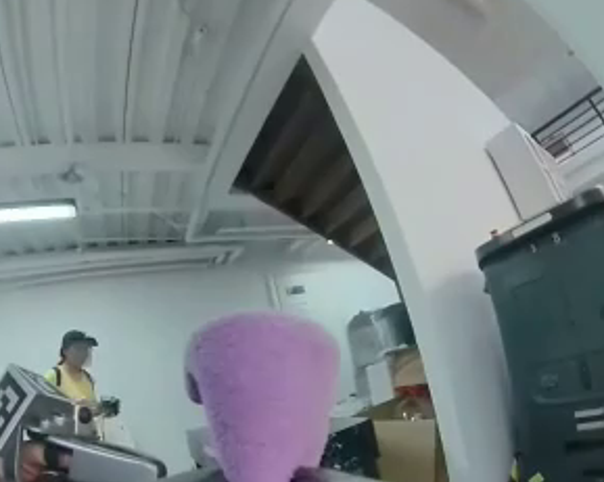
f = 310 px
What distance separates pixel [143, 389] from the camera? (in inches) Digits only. 96.3
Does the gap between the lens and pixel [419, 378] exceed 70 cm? Yes
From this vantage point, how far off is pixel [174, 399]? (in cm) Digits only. 251.9
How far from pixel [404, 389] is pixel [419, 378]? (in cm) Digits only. 10.6
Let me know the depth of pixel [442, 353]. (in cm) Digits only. 98.5
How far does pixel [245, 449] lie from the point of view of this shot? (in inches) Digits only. 3.2
